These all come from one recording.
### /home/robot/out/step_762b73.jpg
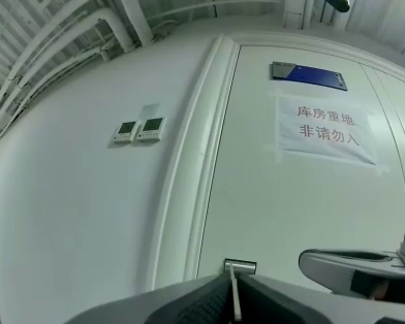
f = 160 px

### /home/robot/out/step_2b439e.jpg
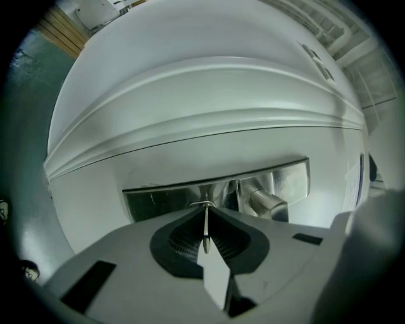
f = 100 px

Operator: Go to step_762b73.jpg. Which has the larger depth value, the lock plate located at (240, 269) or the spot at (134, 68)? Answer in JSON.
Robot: {"answer": "spot at (134, 68)"}
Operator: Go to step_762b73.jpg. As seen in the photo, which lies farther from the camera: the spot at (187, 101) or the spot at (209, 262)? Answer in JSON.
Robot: {"answer": "spot at (187, 101)"}
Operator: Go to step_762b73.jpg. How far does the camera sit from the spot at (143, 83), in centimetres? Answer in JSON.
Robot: {"answer_cm": 71.2}
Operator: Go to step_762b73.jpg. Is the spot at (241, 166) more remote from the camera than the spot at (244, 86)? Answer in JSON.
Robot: {"answer": false}
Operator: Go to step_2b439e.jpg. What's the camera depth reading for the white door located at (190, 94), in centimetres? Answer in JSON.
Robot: {"answer_cm": 11.3}
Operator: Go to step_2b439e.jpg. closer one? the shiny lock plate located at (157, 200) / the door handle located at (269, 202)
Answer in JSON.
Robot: {"answer": "door handle"}
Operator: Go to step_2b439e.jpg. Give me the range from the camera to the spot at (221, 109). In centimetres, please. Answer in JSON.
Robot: {"answer_cm": 11.9}
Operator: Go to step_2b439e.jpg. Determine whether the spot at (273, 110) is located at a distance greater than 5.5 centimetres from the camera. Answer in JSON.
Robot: {"answer": true}
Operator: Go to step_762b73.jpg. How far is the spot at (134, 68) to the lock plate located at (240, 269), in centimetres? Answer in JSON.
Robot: {"answer_cm": 104.7}
